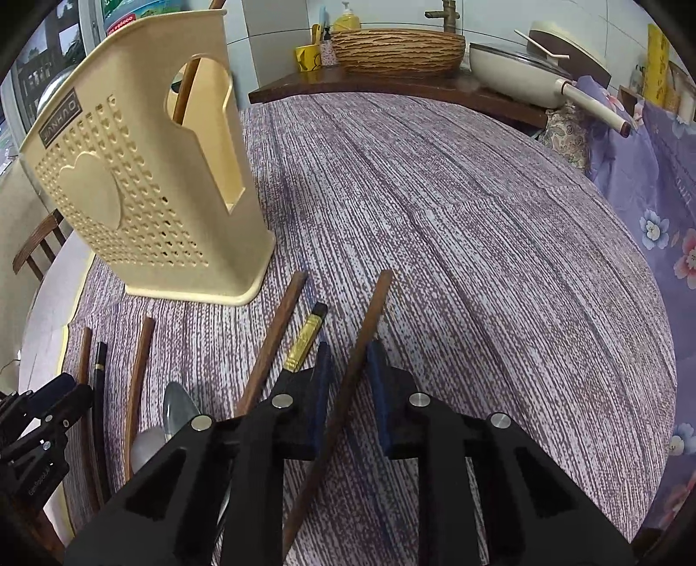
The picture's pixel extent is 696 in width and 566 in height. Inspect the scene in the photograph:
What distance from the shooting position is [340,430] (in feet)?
0.354

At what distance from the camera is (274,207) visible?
20.8 cm

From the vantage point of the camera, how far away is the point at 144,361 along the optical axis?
131 millimetres

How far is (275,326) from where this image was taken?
13.9cm

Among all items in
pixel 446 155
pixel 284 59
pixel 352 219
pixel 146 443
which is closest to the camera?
pixel 146 443

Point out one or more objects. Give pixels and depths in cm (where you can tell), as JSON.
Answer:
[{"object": "wicker basket", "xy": [399, 48]}, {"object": "cream perforated holder", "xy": [144, 187], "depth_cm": 8.3}, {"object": "pan", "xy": [513, 73]}]

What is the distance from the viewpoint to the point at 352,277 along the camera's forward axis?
0.523 feet

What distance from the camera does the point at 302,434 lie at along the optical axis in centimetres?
6.3

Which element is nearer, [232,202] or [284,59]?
[232,202]

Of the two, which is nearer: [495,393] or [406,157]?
[495,393]

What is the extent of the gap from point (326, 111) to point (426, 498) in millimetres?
444

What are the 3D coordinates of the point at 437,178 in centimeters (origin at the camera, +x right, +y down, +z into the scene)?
(8.0, -9.2, 21.8)

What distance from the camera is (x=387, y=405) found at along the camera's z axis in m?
0.073

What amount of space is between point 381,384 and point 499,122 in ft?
1.433

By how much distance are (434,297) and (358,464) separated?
0.097 meters

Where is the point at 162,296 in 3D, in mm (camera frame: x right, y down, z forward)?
(-132, 11, 158)

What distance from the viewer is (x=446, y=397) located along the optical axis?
4.43 inches

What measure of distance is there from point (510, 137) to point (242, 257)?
377 millimetres
